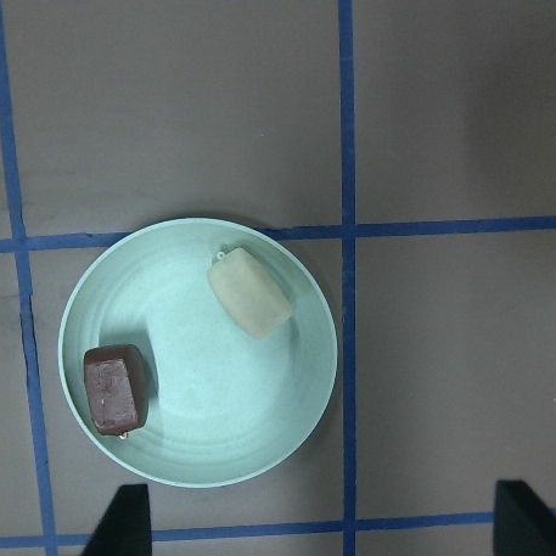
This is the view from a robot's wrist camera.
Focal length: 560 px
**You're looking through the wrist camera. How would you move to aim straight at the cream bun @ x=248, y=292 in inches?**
1.3 inches left / 1.3 inches up

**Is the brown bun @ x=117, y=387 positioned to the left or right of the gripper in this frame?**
left

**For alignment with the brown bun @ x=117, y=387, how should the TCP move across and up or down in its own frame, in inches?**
4.8 inches left / 1.3 inches down

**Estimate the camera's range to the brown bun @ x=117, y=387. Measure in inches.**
15.3 inches

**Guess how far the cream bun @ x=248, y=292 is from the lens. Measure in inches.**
15.4 inches

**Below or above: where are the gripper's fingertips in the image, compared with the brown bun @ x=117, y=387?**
below

